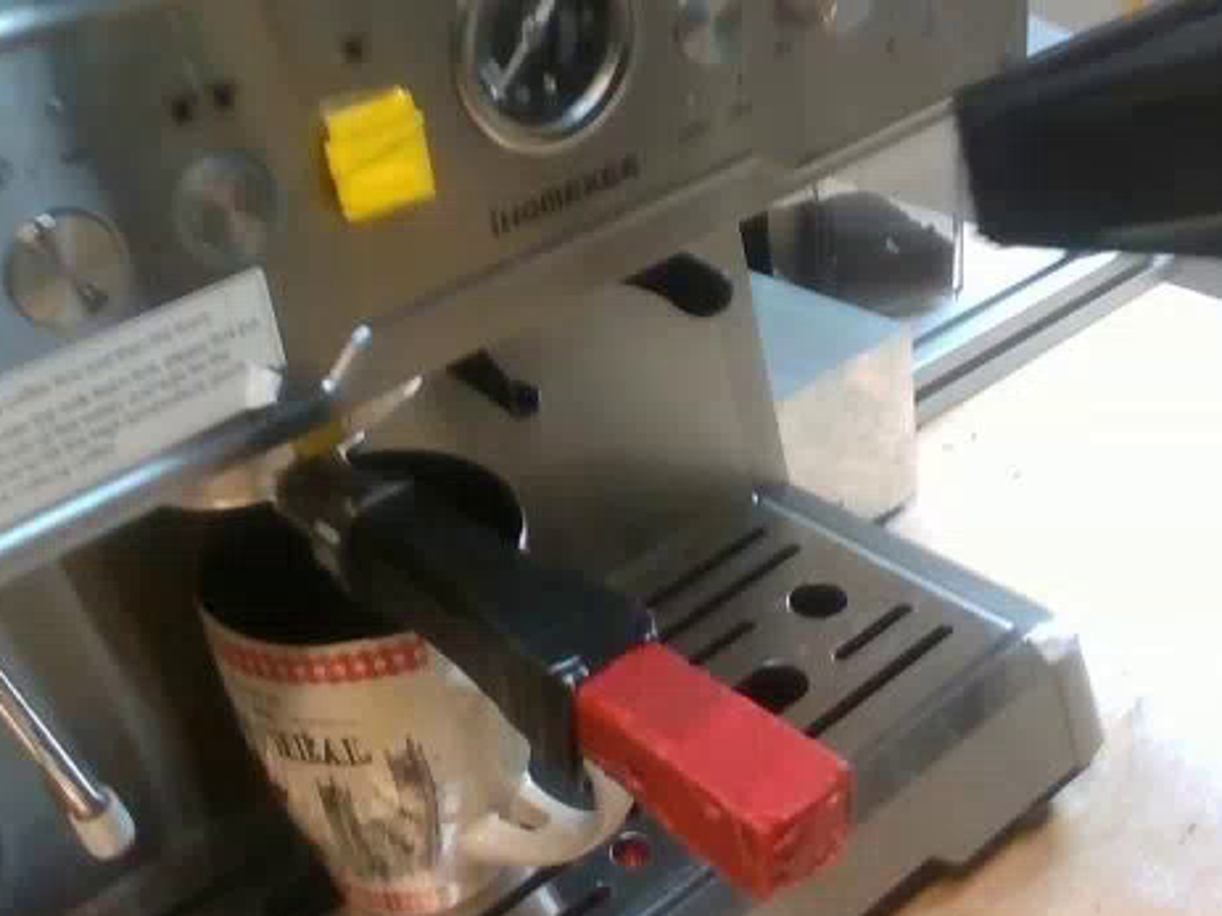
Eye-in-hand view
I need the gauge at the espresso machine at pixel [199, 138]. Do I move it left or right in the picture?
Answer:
left
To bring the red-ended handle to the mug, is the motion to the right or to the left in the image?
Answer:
left
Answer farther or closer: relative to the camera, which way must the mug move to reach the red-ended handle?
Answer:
closer
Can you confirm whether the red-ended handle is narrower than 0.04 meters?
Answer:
yes
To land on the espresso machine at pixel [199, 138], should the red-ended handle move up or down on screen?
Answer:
up
